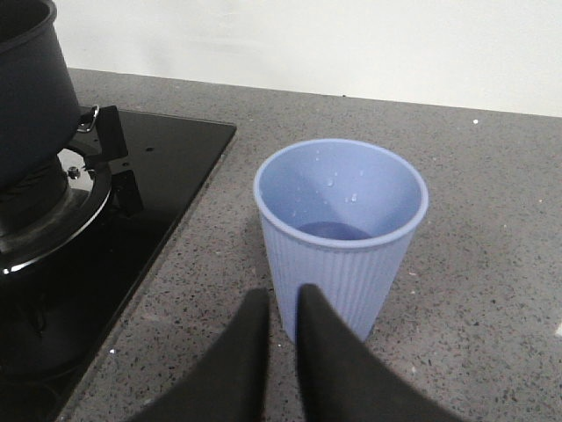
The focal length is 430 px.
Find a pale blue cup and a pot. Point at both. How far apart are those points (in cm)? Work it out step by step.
Pale blue cup: pixel (342, 229), depth ≈ 26.1 cm
Pot: pixel (31, 79), depth ≈ 26.7 cm
Gap in the image plane ≈ 21.2 cm
Depth gap = 26.7 − 26.1 = 0.6 cm
Distance = √(gap in the image plane² + depth gap²) = √(21.2² + 0.6²) = 21.2 cm
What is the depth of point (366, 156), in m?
0.239
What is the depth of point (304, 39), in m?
0.492
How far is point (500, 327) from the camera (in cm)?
27.1
